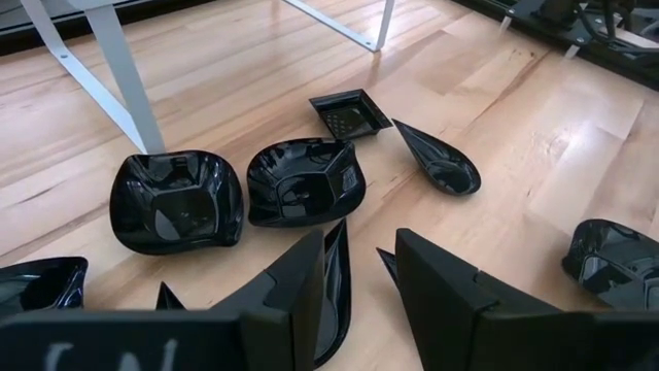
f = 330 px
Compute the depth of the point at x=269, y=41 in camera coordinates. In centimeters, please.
43.0
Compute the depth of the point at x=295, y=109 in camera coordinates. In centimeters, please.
34.9
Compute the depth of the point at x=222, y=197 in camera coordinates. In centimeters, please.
24.5
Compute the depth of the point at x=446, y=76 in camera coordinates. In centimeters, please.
42.7
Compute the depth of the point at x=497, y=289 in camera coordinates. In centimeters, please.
6.5
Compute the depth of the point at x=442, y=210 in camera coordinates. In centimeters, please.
28.7
